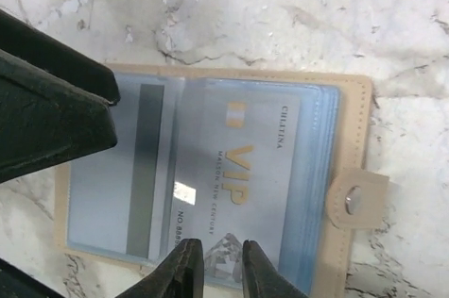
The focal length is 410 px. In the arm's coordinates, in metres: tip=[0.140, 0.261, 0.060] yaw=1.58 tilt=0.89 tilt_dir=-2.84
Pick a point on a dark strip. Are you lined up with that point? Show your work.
Dark strip: at (151, 91)
Spot straight below the gripper: (258, 233)
Offset right in the image ≈ -0.049 m
Offset up in the image ≈ 0.068 m
Image right, in the arm's axes = (cos(yaw), sin(yaw)) = (cos(1.58), sin(1.58)) = (-0.009, 1.000)
Image up, in the arm's axes = (-sin(yaw), cos(yaw)) = (-1.000, -0.009)
Move = offset right × image right + offset up × image up = -0.049 × (-0.009, 1.000) + 0.068 × (-1.000, -0.009) = (-0.068, -0.050) m
New position = tip + move = (0.140, 0.261) + (-0.068, -0.050) = (0.072, 0.211) m
Length of the move = √((-0.068)² + (-0.050)²) = 0.084 m
Lined up (within 0.02 m)? 0.084 ≥ 0.02, so no
